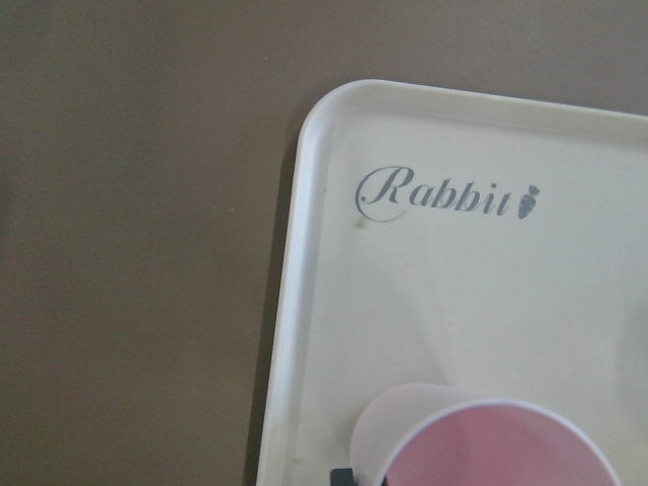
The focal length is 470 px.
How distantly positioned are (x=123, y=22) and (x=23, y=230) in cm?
10.7

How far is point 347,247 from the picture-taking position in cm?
21.8

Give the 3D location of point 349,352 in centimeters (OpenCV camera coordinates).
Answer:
(1.1, 4.9, 21.3)

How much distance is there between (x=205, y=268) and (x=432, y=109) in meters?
0.130

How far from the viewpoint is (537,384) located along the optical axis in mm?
217

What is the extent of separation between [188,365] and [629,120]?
23.7cm

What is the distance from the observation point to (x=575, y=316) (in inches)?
8.72

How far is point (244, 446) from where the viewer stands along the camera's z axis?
0.208m

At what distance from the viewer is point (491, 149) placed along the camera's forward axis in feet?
0.744

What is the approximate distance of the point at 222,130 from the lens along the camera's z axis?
8.70 inches

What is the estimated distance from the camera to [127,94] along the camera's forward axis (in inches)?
8.65

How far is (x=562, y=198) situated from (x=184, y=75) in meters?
0.190

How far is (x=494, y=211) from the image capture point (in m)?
0.224

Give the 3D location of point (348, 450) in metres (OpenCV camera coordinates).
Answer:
(0.011, 0.091, 0.209)

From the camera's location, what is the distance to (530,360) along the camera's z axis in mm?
218

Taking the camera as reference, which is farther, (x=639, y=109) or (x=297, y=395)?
(x=639, y=109)

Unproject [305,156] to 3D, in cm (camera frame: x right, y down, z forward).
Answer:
(-0.9, -4.1, 21.4)

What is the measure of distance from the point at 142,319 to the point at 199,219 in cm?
5.2

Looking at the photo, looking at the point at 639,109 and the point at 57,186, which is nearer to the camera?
the point at 57,186

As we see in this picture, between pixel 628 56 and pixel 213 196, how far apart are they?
21.9cm
